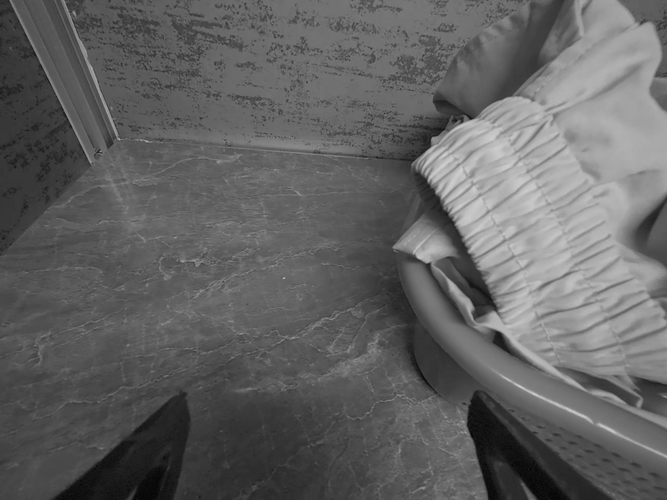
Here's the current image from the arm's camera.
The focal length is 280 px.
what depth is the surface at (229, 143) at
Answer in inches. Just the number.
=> 16.8
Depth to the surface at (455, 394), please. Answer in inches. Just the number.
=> 6.9
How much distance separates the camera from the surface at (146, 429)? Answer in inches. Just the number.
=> 3.0
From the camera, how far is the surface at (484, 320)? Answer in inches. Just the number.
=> 4.5
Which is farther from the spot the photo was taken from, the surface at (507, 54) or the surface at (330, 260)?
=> surface at (330, 260)
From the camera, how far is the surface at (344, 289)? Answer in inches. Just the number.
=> 9.6
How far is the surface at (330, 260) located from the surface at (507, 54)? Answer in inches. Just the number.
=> 7.3
